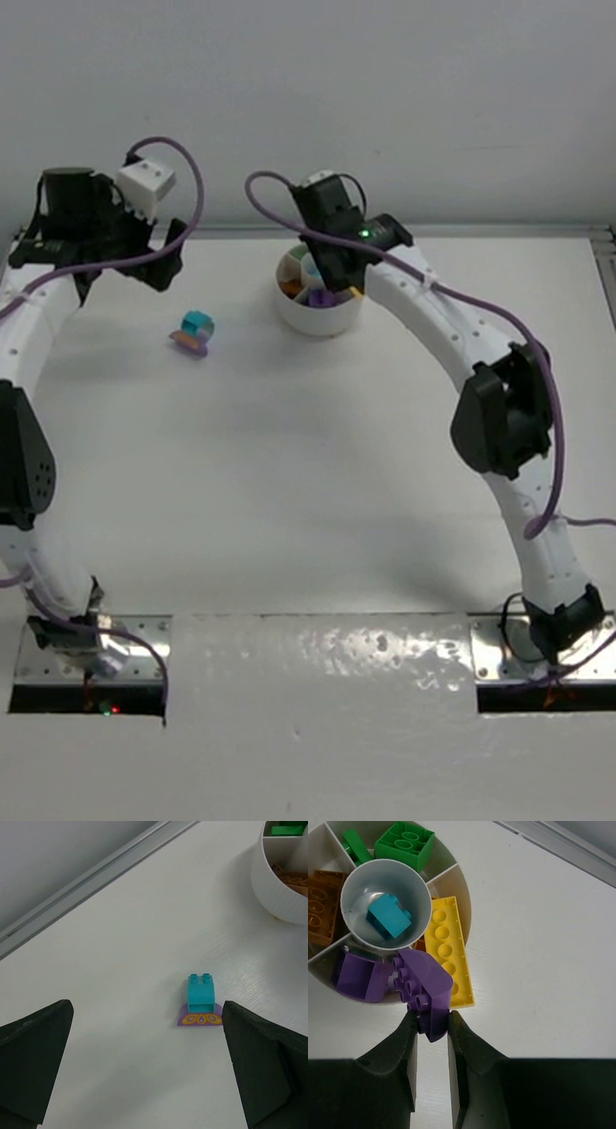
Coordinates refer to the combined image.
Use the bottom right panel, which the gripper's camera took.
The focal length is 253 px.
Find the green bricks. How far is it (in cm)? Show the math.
Pixel: (404, 840)
Edge pixels: (381, 835), (430, 853)
Apparent size = √((430 − 381)² + (853 − 835)²) = 52 px
Real size ≈ 4.0 cm
Distance = focal length × real size / apparent size = 253 × 4.0 / 52 = 19.5 cm
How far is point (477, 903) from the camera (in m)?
0.32
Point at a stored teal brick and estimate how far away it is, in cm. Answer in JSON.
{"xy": [388, 916], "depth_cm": 19.8}
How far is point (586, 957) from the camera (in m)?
0.38
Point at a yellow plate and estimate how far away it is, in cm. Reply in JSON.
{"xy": [449, 946], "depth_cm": 20.9}
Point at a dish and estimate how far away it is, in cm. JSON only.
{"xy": [449, 882], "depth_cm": 21.6}
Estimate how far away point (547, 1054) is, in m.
0.38
